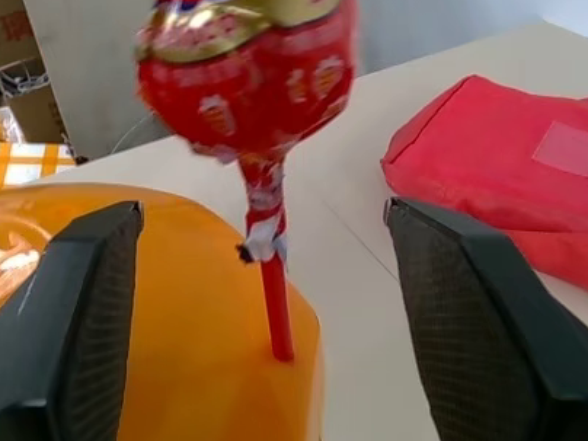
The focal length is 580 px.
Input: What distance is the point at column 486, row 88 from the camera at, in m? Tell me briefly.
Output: About 0.524 m from the camera.
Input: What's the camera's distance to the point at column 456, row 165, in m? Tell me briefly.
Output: 0.436 m.
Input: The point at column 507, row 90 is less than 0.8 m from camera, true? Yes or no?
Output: yes
